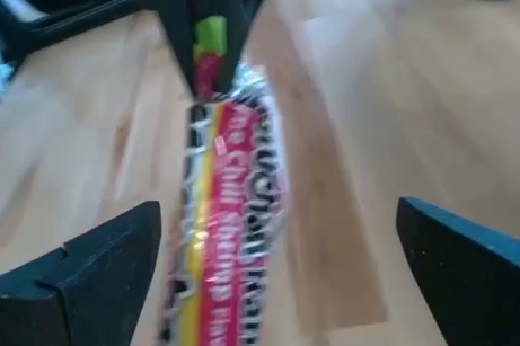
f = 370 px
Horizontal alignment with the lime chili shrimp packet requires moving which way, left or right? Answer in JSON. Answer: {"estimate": "left"}
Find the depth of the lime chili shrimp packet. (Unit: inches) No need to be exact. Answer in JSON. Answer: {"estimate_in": 4}
